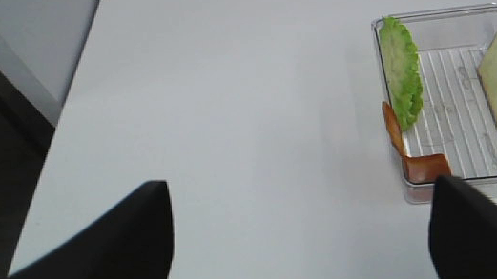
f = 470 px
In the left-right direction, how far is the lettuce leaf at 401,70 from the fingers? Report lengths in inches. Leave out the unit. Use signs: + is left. -3.8
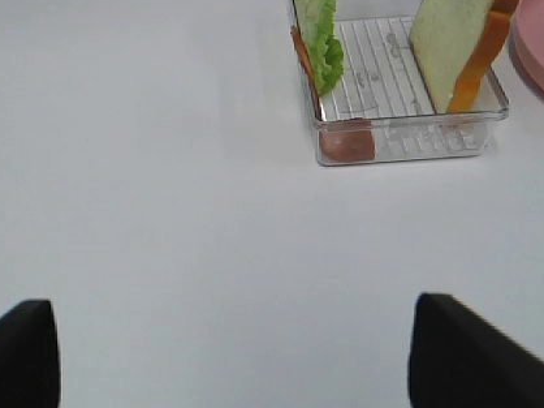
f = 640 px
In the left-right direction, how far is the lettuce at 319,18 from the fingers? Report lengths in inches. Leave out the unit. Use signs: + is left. -2.8
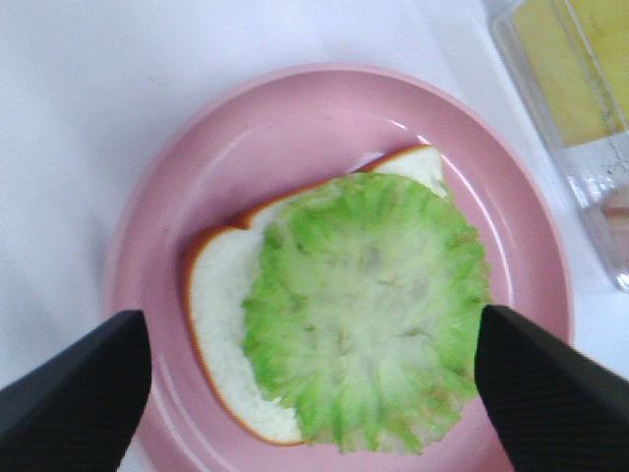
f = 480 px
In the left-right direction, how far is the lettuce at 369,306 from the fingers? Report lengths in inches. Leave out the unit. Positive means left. -1.0
